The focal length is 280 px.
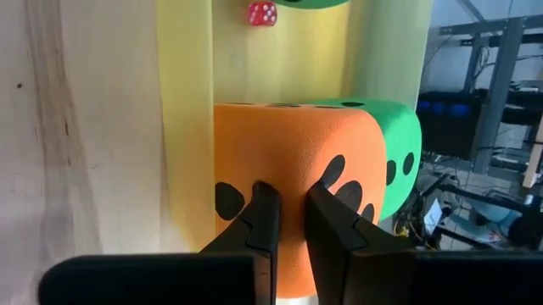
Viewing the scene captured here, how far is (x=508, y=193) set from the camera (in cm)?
237.6

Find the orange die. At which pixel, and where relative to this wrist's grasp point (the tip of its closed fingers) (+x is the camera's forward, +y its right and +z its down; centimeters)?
[280, 145], offset (-0.9, -0.7, -2.1)

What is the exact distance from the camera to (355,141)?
12.0 cm

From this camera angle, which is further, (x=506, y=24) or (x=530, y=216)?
(x=530, y=216)

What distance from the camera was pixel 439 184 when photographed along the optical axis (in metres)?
2.727

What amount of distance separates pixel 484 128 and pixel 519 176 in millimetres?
455

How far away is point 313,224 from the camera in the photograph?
0.085m

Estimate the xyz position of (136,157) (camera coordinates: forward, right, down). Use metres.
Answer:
(0.153, -0.075, 0.003)

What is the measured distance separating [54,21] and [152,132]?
65 millimetres

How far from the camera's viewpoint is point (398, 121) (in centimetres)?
18.0

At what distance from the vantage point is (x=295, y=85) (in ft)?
0.726

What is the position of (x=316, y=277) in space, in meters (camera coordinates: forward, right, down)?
(0.085, 0.014, 0.038)

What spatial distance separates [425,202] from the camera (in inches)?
105.42

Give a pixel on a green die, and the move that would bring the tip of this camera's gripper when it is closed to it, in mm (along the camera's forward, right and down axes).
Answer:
[394,145], offset (66, 68, -23)

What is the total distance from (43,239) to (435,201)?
10.574 ft

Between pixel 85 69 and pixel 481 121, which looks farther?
pixel 481 121

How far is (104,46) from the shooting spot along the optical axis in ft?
0.433

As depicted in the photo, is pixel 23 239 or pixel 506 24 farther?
pixel 506 24

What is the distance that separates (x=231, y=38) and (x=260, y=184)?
0.114 metres
